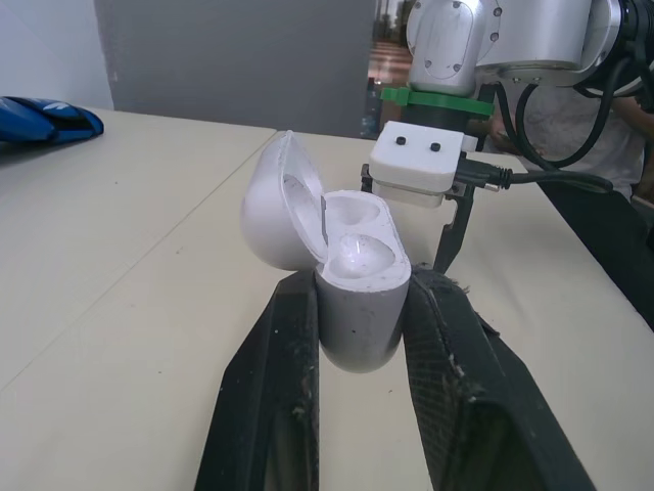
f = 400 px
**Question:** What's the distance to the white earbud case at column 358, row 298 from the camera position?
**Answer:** About 7.9cm from the camera.

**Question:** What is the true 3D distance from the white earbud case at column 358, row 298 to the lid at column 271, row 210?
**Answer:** Looks like 2.6cm.

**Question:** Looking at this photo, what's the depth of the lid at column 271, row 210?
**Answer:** It's 8.5cm away.

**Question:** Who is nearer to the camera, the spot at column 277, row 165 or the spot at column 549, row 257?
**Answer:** The spot at column 277, row 165 is closest.

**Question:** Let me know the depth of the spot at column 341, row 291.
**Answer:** It's about 7.9cm away.

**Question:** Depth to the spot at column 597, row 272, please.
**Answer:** 34.7cm or so.

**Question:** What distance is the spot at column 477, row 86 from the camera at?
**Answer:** 25.5cm from the camera.

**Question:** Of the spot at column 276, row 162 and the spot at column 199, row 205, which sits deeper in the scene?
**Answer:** The spot at column 199, row 205 is further away.

